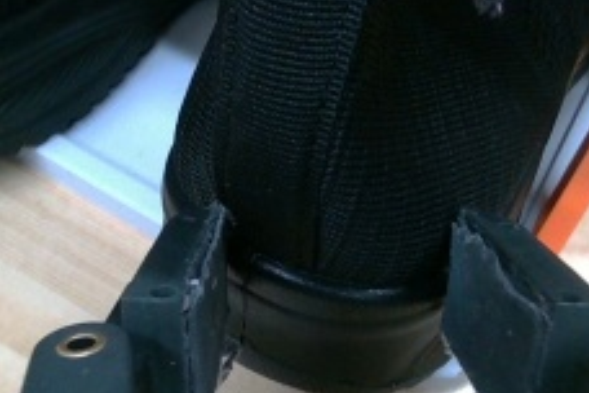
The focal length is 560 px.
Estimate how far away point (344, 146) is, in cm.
8.9
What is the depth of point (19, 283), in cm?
16.3
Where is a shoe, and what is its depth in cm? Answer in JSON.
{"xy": [406, 37], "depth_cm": 8.5}
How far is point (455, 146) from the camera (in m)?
0.094
